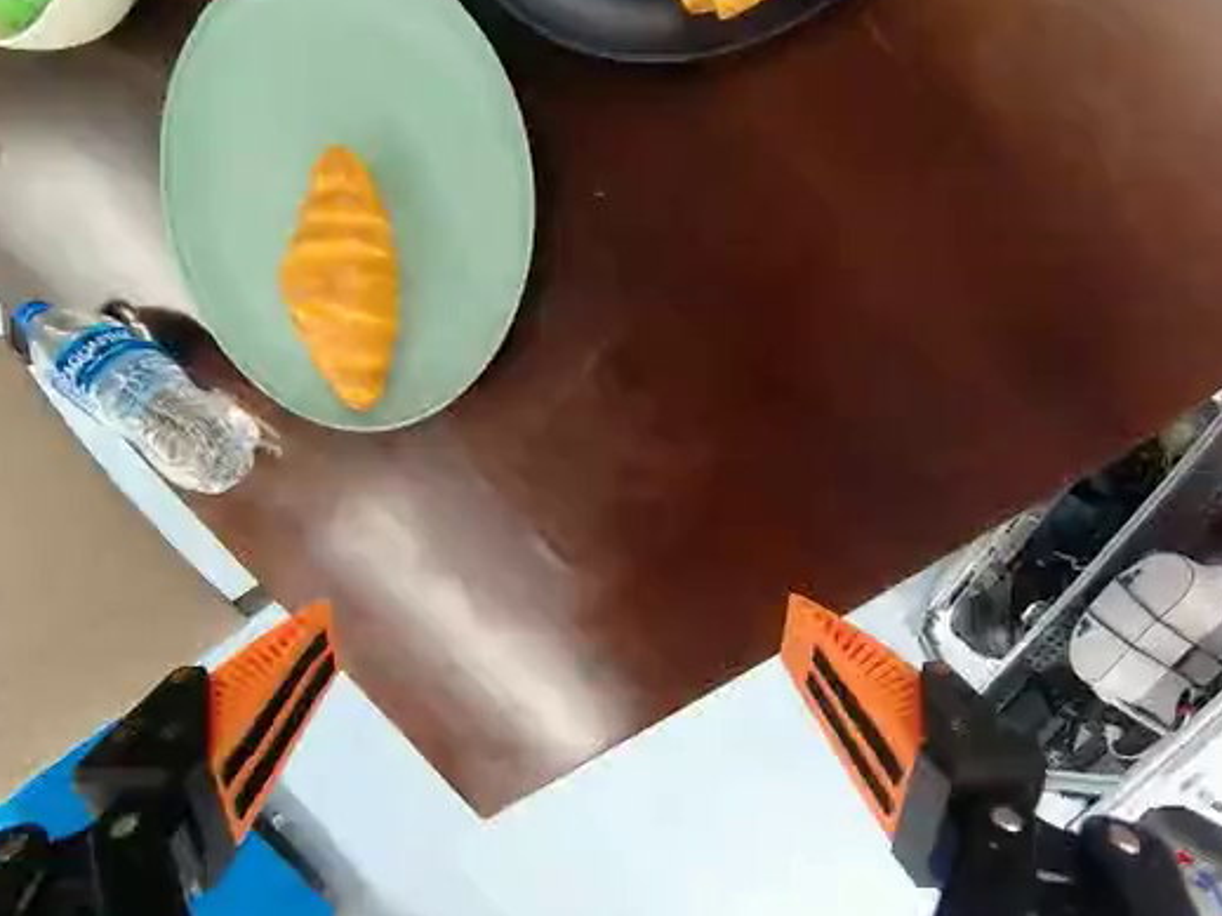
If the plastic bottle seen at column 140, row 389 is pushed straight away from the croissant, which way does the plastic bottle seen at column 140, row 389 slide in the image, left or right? Left.
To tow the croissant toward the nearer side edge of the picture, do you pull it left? Yes.
